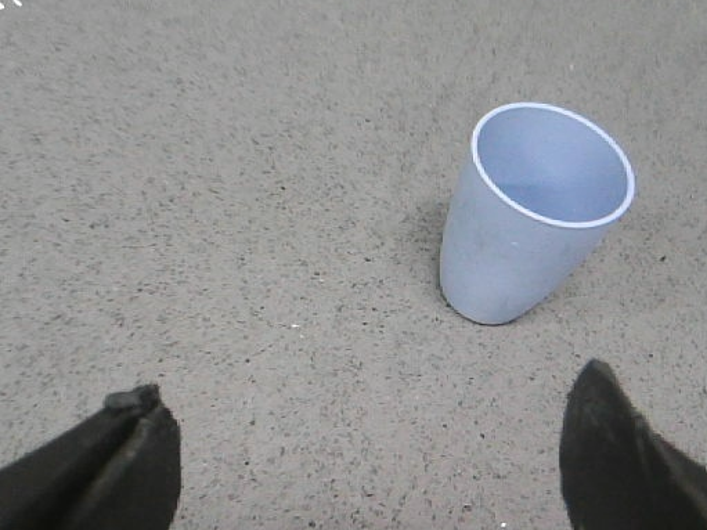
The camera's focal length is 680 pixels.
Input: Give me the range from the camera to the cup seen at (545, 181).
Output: approx. 36.4 centimetres
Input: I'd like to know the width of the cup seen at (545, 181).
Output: approx. 7.2 centimetres
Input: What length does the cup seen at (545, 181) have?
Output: approx. 11.6 centimetres
